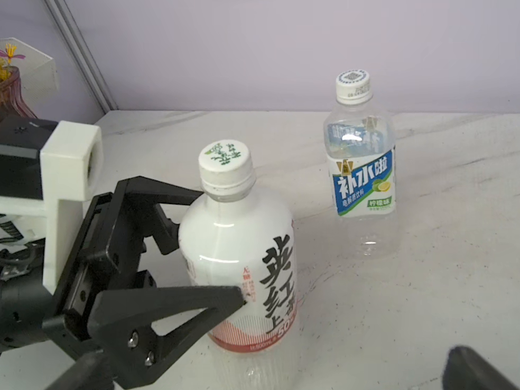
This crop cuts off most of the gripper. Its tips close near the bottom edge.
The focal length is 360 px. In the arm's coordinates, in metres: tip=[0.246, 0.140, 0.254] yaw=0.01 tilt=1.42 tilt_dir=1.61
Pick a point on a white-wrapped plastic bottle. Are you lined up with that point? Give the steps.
White-wrapped plastic bottle: at (249, 262)
Where the gripper would land if it went straight down: below the picture
Gap right in the picture ~ -0.029 m
Gap up in the picture ~ 0.087 m
Picture right, in the arm's axes = (cos(yaw), sin(yaw)) = (cos(0.01), sin(0.01)) = (1.000, 0.010)
Picture up, in the arm's axes = (-sin(yaw), cos(yaw)) = (-0.010, 1.000)
Move = gap right * picture right + gap up * picture up = -0.029 * (1.000, 0.010) + 0.087 * (-0.010, 1.000) = (-0.030, 0.087) m
New position = tip + move = (0.246, 0.140) + (-0.030, 0.087) = (0.216, 0.227) m
Length of the move = sqrt((-0.030)**2 + 0.087**2) = 0.092 m
Lined up (within 0.02 m)? 0.092 >= 0.02, so no
